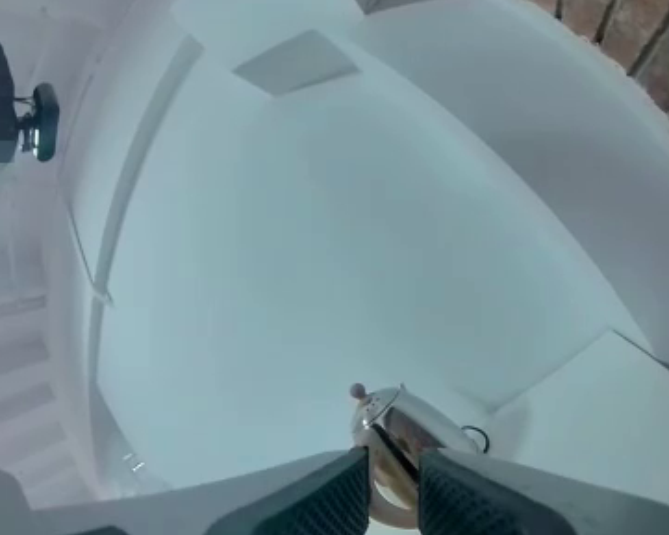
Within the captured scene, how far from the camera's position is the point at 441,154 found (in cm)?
45.5

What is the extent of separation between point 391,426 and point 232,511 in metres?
0.295

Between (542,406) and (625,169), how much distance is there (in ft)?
1.151

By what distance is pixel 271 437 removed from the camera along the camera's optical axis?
2.364ft

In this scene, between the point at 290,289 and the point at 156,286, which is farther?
the point at 156,286

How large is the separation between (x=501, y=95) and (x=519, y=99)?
2.3 cm

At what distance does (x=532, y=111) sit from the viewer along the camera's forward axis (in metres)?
0.260

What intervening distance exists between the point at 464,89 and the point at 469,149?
93 millimetres

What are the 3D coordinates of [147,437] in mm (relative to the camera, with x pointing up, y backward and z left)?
(-847, -1233, 1041)

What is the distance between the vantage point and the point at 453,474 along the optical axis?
0.067m

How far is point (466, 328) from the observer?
44.6 cm

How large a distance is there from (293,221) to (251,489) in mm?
582

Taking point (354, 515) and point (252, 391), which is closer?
point (354, 515)

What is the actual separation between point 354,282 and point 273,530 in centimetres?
50.7

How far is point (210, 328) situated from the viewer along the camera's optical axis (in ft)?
2.622

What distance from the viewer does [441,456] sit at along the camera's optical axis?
0.080 metres

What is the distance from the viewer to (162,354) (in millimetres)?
979

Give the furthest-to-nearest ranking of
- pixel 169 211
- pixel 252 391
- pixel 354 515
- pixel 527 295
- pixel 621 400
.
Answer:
pixel 169 211, pixel 252 391, pixel 527 295, pixel 621 400, pixel 354 515

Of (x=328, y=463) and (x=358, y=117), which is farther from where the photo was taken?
(x=358, y=117)

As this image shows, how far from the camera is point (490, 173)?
0.379 meters

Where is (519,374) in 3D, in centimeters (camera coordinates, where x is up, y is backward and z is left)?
(-18.5, -39.5, -32.2)

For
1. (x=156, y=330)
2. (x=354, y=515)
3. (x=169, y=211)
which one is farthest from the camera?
(x=156, y=330)

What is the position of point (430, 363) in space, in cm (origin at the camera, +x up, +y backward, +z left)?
(-18.1, -48.1, -17.9)
